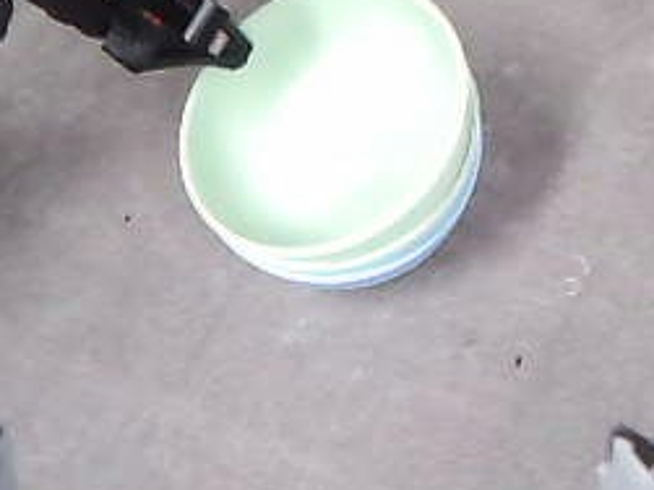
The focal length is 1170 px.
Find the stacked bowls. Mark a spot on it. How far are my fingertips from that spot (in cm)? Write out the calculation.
Where the fingertips would meet: at (308, 457), depth ≈ 13.4 cm
Stacked bowls: at (337, 139), depth ≈ 56.6 cm
Ahead = object depth - fingertip depth = 56.6 - 13.4 = 43.2 cm
Right of the fingertips ≈ 1.3 cm
Down from the fingertips ≈ -7.0 cm
Distance = √(ahead² + right² + down²) = √(43.2² + 1.3² + (-7.0)²) = 43.8 cm
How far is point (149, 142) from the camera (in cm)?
62.5
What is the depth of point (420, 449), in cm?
51.5
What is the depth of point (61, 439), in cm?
54.6
